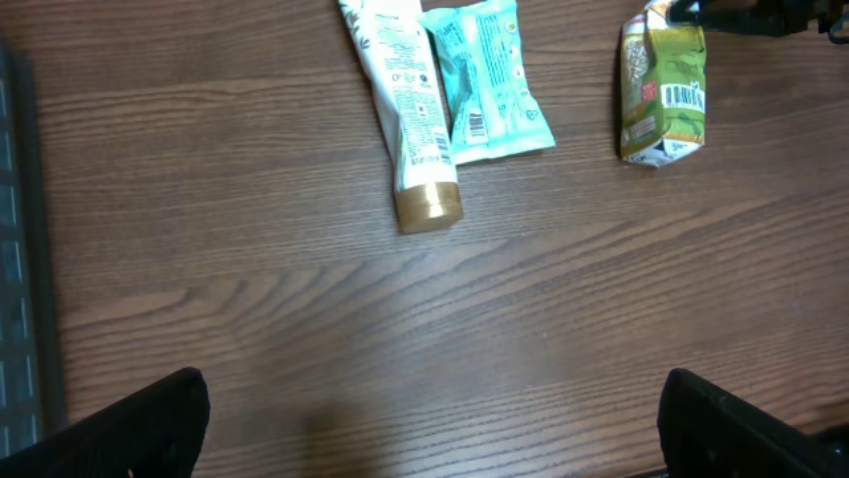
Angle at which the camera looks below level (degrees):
82°
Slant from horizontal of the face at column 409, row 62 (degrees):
25°
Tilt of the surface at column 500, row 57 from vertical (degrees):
87°
